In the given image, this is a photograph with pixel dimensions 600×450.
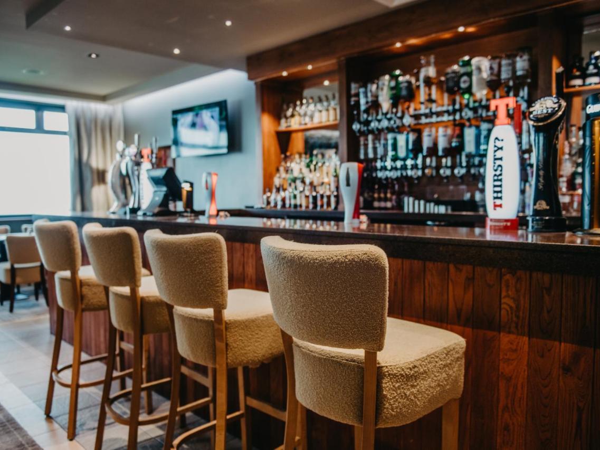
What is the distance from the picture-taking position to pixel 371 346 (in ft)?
3.65

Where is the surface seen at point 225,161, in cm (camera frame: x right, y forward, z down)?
(-100, 666, -84)

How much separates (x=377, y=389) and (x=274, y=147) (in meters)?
4.67

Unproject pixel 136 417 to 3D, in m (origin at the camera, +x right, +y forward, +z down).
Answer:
(-0.66, 2.03, 0.78)

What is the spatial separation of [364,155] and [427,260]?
3.21m

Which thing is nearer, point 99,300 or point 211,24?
point 99,300

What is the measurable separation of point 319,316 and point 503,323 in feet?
2.14

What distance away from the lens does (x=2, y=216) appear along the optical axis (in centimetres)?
792

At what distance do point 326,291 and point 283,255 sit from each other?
5.7 inches

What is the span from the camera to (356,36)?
14.2 ft

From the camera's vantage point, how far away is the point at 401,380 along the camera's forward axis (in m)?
1.18

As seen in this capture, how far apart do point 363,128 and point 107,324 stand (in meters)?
2.76

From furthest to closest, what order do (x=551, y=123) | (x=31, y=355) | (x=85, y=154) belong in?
(x=85, y=154)
(x=31, y=355)
(x=551, y=123)

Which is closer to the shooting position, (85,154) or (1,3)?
(1,3)

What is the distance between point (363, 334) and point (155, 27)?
387 centimetres

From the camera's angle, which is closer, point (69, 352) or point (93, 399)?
point (93, 399)

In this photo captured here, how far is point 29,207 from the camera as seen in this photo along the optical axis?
325 inches

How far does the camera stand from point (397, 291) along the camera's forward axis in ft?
5.71

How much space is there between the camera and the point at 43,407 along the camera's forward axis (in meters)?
2.81

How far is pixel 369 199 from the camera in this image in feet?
15.7

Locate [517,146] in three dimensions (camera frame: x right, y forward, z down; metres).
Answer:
(0.74, 1.71, -0.27)

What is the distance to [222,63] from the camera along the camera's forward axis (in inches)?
214

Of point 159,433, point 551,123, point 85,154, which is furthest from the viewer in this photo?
point 85,154
